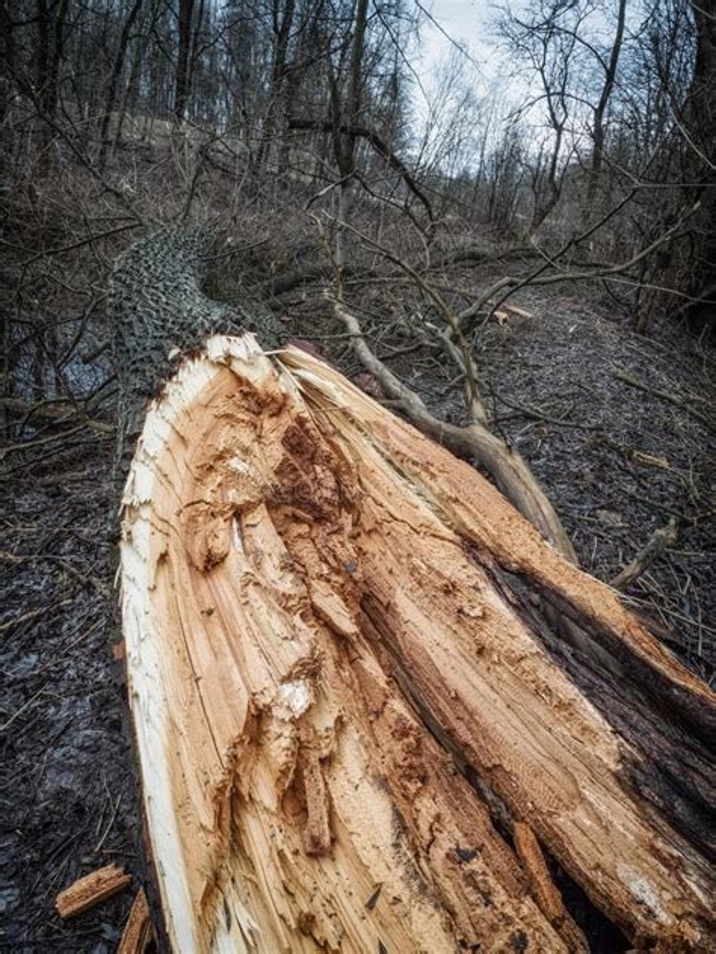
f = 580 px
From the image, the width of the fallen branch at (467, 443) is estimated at 0.4 ft.
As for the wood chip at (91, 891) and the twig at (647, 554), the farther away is the twig.
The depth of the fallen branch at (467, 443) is 5.6 ft.
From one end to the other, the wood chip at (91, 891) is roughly 0.5 ft.
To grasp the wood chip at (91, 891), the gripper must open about 0.2 ft.
